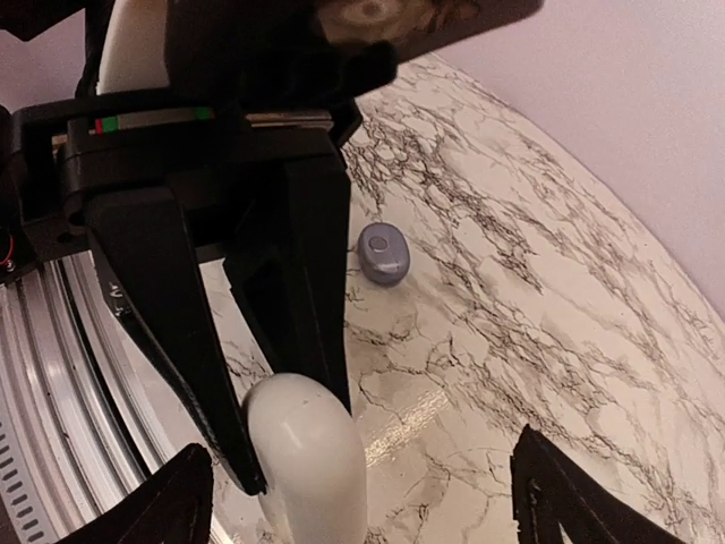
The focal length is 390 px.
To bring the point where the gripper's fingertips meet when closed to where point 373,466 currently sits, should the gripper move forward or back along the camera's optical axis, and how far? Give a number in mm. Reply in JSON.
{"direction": "forward", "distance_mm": 179}

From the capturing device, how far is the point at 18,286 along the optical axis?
0.288 m

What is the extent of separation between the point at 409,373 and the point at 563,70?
22.44 inches

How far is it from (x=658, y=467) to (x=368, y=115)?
0.583 m

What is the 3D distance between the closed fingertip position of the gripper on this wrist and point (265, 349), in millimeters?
50

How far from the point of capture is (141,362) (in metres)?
0.282

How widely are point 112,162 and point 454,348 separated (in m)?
0.322

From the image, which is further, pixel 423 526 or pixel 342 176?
pixel 423 526

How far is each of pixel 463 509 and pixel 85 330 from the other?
1.146 ft

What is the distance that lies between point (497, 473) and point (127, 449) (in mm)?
297

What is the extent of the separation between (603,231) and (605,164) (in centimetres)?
15.5

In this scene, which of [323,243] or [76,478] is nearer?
[323,243]

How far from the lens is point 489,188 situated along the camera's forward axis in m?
0.485

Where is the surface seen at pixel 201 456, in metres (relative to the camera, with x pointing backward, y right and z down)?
(-0.086, -0.038, 0.047)

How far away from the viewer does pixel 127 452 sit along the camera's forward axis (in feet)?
0.786

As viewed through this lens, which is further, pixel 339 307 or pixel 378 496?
pixel 378 496

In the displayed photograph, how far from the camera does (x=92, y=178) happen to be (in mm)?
66

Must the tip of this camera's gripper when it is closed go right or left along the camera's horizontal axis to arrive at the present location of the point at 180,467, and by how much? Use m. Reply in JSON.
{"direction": "left", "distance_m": 0.040}

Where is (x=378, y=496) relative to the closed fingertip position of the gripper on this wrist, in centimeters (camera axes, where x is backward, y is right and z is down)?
(-16.5, 1.8, 11.8)

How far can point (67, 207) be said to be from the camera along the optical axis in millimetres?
67

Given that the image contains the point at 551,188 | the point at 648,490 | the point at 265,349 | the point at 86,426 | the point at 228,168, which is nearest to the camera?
the point at 228,168

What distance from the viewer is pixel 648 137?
47.4cm

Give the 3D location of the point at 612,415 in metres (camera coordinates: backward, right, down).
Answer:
(-0.326, 0.270, 0.152)

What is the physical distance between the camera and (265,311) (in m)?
0.119

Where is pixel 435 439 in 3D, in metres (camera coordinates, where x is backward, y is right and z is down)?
(-0.292, 0.067, 0.137)

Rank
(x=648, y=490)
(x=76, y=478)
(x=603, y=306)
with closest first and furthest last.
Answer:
1. (x=76, y=478)
2. (x=648, y=490)
3. (x=603, y=306)

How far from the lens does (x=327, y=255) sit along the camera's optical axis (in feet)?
0.326
